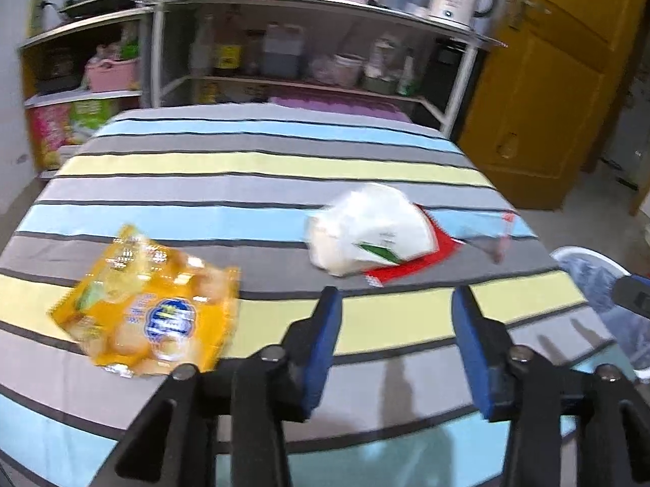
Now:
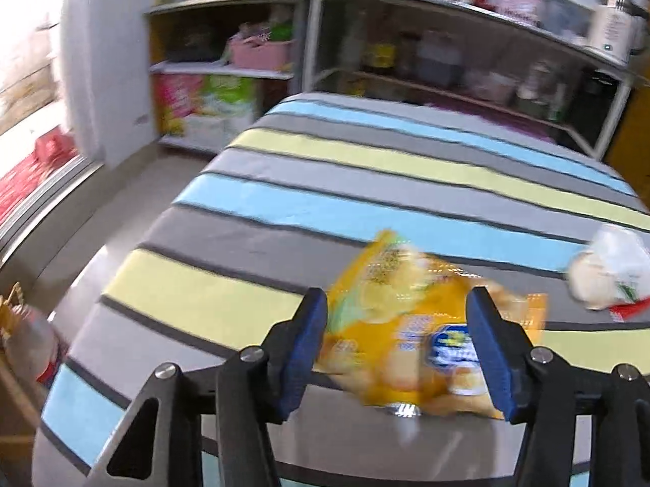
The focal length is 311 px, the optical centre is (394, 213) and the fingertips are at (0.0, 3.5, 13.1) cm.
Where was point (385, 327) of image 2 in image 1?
[119, 305]
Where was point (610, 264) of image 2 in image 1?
[345, 226]
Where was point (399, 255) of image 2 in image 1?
[135, 246]
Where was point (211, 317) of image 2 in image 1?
[31, 313]
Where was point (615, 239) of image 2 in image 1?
[363, 197]
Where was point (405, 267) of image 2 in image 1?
[138, 255]
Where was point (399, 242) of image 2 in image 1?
[136, 235]
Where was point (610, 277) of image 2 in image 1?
[338, 239]
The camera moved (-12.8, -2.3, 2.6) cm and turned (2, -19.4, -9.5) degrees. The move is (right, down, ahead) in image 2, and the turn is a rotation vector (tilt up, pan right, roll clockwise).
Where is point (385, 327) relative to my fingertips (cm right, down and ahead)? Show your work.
Same point in image 1: (119, 305)
Lens distortion: too large to triangulate
Depth by eye ≈ 16.2 cm
Right of the camera ≈ -0.5 cm
Down from the camera ≈ 6.3 cm
From the fingertips = (right, down, depth) − fingertips = (-0.5, 6.3, 16.2) − (0.0, 3.5, 13.1) = (-0.5, 2.8, 3.1) cm
Would the fingertips close on that exact spot? no
